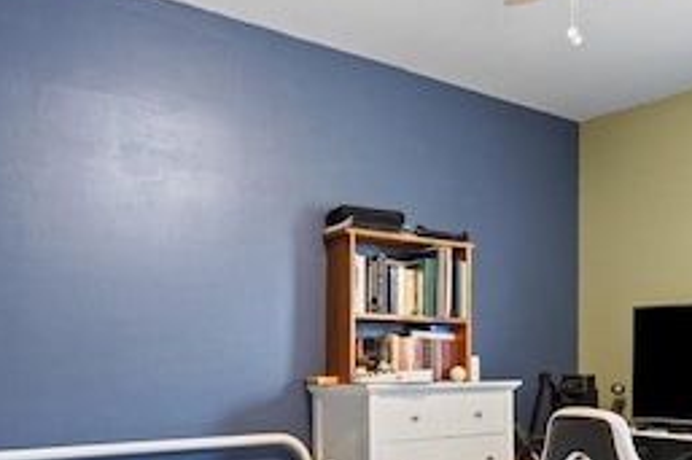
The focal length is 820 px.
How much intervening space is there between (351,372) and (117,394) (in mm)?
877

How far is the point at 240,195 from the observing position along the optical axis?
3326 millimetres

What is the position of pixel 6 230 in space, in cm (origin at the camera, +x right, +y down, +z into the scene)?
(-107, 2, 285)

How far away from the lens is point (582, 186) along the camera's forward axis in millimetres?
4391

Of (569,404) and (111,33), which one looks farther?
(569,404)

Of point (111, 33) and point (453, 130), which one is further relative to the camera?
point (453, 130)

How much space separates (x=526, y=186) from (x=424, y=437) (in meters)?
1.59

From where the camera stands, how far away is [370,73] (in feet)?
12.3

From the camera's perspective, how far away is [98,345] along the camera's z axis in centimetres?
295

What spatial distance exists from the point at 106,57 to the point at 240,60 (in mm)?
514

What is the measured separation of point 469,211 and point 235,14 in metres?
1.35

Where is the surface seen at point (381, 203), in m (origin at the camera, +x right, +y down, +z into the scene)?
(0.17, -0.10, 3.68)

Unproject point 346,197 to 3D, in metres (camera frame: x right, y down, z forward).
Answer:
(0.02, -0.12, 3.59)

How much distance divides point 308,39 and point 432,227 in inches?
37.4

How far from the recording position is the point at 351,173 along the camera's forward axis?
362 centimetres

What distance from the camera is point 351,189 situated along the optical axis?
361cm

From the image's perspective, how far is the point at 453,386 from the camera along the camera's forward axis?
323cm

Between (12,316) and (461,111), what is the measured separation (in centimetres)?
218

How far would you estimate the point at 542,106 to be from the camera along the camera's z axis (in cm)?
425

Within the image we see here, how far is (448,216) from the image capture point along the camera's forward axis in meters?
3.88
